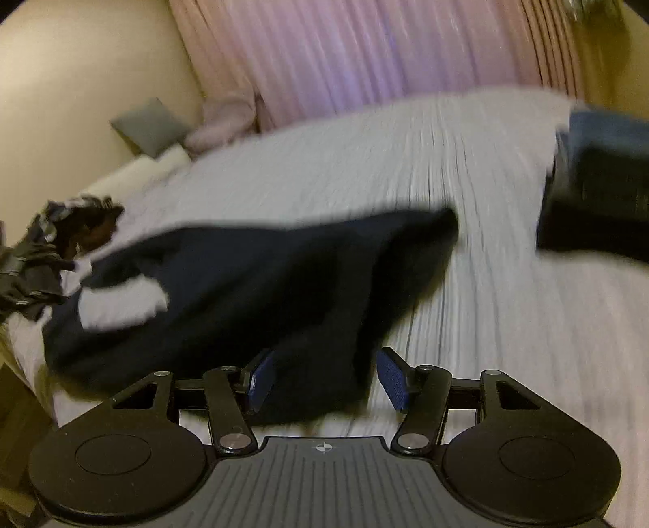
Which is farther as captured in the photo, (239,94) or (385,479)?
(239,94)

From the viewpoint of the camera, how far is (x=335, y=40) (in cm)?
141.8

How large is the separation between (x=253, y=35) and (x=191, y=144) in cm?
86.4

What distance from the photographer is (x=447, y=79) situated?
1.412 m

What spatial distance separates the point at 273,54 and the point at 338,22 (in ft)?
1.582

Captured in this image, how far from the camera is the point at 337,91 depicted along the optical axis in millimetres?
1662

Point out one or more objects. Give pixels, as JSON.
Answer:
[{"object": "garment", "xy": [264, 276]}]

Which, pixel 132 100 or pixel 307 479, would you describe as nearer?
pixel 307 479

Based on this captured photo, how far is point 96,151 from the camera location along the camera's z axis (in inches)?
47.31

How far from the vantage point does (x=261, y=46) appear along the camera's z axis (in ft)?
4.970

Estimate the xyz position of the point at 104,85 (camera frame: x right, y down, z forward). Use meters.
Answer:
(-1.381, -1.208, 1.166)

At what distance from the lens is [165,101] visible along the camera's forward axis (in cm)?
157.5

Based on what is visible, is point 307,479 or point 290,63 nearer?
point 307,479

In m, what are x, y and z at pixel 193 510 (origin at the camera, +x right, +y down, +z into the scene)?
(-0.023, 0.039, 0.037)

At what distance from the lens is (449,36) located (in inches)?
47.63

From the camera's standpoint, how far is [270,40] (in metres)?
1.475

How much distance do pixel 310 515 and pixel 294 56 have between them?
2.126 m

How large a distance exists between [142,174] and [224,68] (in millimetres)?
996
